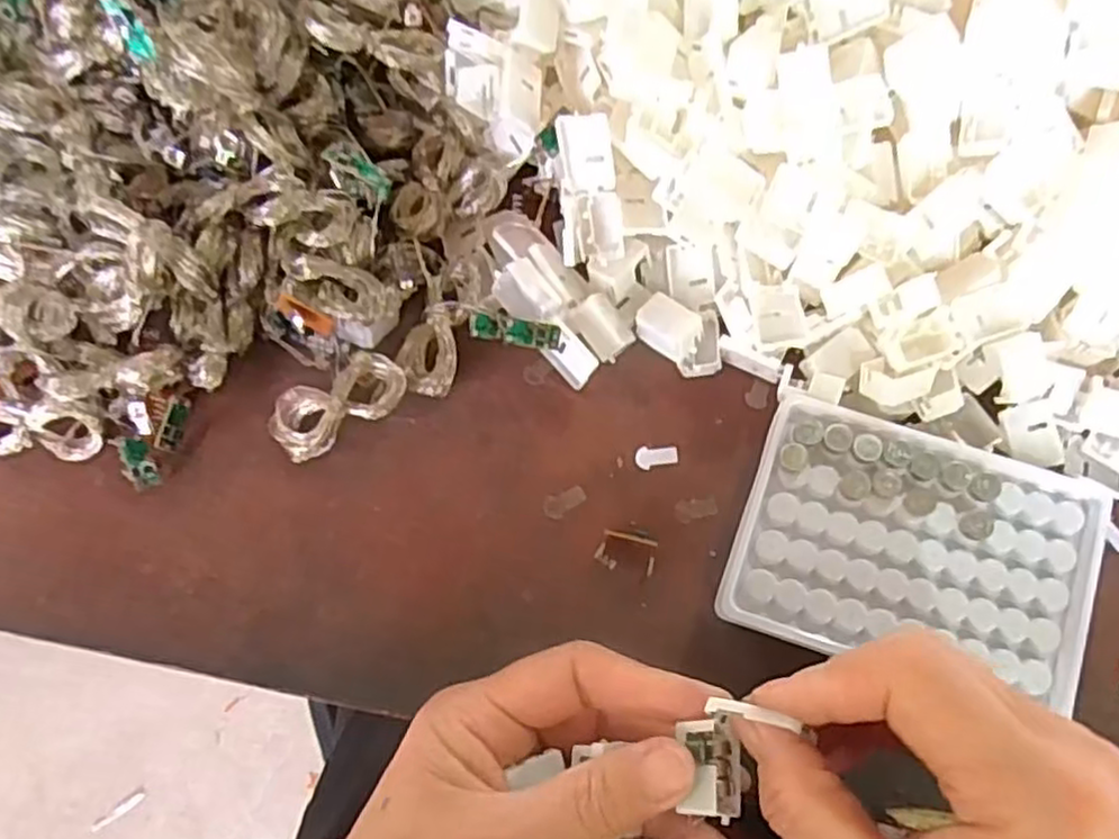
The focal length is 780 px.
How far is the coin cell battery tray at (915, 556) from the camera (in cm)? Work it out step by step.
Edges: (747, 505), (1093, 610)
Physical span ≈ 14.0 cm
Apparent span = √((1093 - 747)² + (610 - 505)²) = 362 px
Depth = focal length × physical span / apparent span = 780 × 14.0 / 362 = 30.2 cm
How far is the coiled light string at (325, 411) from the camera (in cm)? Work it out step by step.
Edges: (276, 442), (399, 365)
Physical span ≈ 6.0 cm
Apparent span = √((399 - 276)² + (442 - 365)²) = 145 px
Depth = focal length × physical span / apparent span = 780 × 6.0 / 145 = 32.3 cm
